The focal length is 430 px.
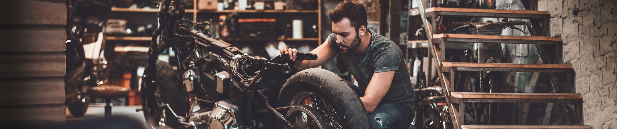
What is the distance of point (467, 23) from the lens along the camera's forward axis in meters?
2.75

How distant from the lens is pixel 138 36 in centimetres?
503

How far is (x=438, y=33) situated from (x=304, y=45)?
2.08 metres

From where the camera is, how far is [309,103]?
5.16 feet

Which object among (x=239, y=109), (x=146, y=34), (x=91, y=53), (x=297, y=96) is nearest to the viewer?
(x=297, y=96)

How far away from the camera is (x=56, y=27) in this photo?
1011 mm

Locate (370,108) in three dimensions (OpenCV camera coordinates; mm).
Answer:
(222, 156, 1536)

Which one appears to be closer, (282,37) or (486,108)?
(486,108)

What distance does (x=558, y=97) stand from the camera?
207 centimetres

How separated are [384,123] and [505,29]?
1.78 metres

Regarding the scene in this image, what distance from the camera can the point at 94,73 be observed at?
11.7ft

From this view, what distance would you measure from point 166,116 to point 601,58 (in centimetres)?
238

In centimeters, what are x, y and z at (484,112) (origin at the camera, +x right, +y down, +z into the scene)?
(108, 29, 263)

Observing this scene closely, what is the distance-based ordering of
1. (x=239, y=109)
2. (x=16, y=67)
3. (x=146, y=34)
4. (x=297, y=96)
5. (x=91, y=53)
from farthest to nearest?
1. (x=146, y=34)
2. (x=91, y=53)
3. (x=239, y=109)
4. (x=297, y=96)
5. (x=16, y=67)

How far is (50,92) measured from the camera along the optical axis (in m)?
1.00

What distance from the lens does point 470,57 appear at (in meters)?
2.86

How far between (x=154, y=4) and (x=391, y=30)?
6.31 ft

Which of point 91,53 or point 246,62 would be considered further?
point 91,53

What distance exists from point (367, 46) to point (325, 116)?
406 millimetres

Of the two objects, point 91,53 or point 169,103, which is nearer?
point 169,103

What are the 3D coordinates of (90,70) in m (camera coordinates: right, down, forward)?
(-1.80, 0.05, 3.53)

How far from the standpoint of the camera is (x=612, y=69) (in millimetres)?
2018

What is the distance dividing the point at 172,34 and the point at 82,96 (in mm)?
1605
